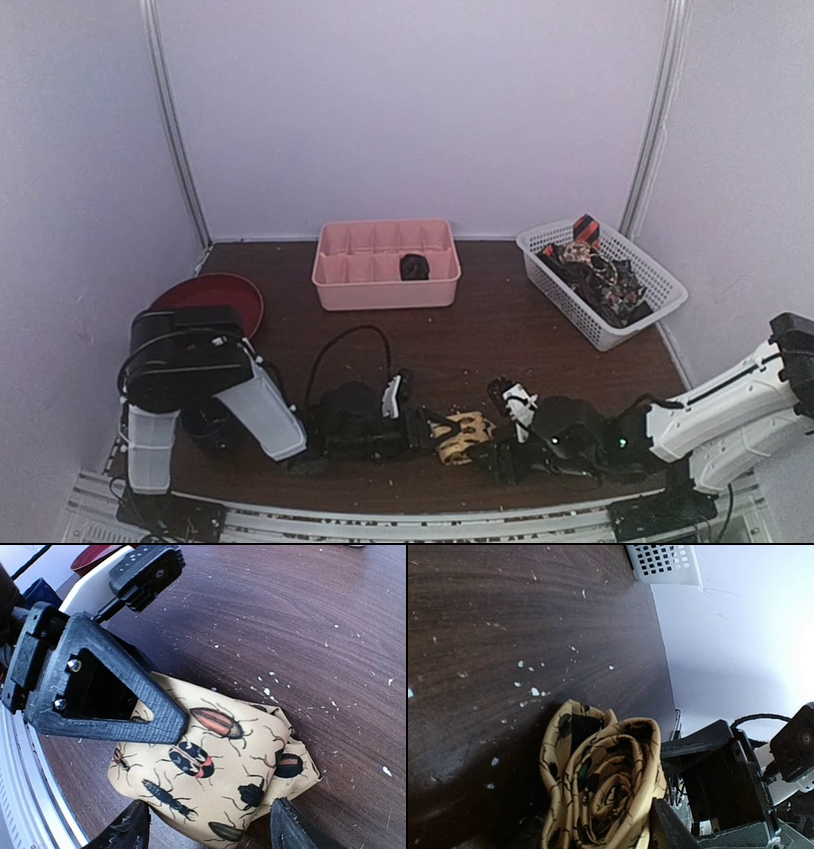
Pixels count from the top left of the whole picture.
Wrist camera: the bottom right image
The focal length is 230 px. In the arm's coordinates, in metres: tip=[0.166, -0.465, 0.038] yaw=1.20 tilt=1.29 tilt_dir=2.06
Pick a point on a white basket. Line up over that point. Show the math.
White basket: at (661, 550)
Where the gripper would land: (552, 804)
Offset right in the picture: about 0.120 m
Offset up in the picture: about 0.330 m
Picture right, in the arm's axes = (cos(yaw), sin(yaw)) = (cos(1.20), sin(1.20)) = (0.362, 0.932)
Picture up, in the arm's axes = (-sin(yaw), cos(yaw)) = (-0.932, 0.362)
Move = offset right * picture right + offset up * picture up = 0.120 * (0.362, 0.932) + 0.330 * (-0.932, 0.362) = (-0.264, 0.231) m
Target = tip + move = (0.166, -0.465) + (-0.264, 0.231) = (-0.098, -0.234) m
Length of the move = sqrt((-0.264)^2 + 0.231^2) = 0.351 m
Lined up before moving (within 0.02 m)? 0.351 >= 0.02, so no
